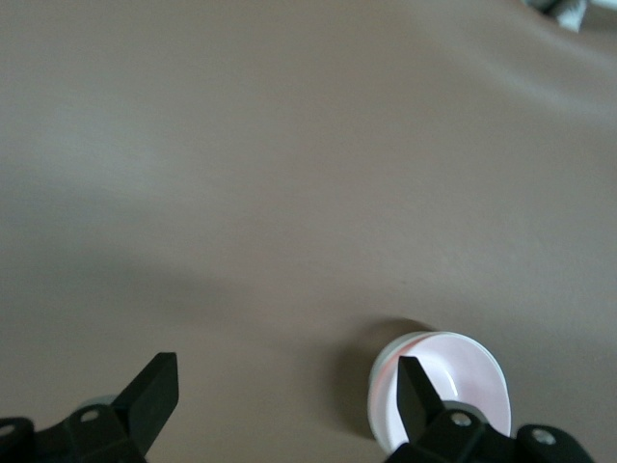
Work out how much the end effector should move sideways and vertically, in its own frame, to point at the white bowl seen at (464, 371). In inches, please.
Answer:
The gripper should go 5.5in to the right and 2.6in down.
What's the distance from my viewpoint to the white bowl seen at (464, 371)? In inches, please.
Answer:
The depth is 12.4in.
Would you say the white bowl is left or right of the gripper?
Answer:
It's right for the white bowl.
